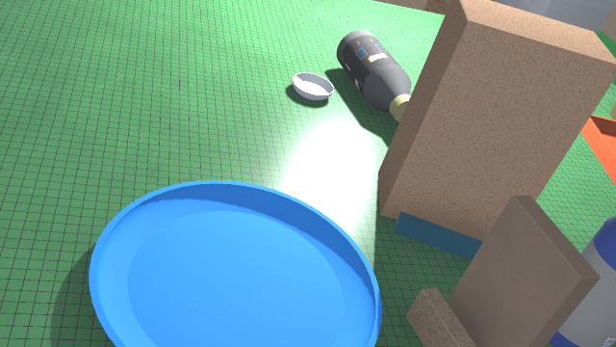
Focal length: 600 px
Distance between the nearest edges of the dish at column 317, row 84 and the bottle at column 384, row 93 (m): 0.031 m
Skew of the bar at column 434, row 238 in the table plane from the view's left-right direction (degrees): 13 degrees
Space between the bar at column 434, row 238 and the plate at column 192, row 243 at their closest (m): 0.062 m
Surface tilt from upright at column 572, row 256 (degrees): 89 degrees
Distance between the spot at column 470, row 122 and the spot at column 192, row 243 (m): 0.248 m
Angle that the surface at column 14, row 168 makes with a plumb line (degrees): 90 degrees
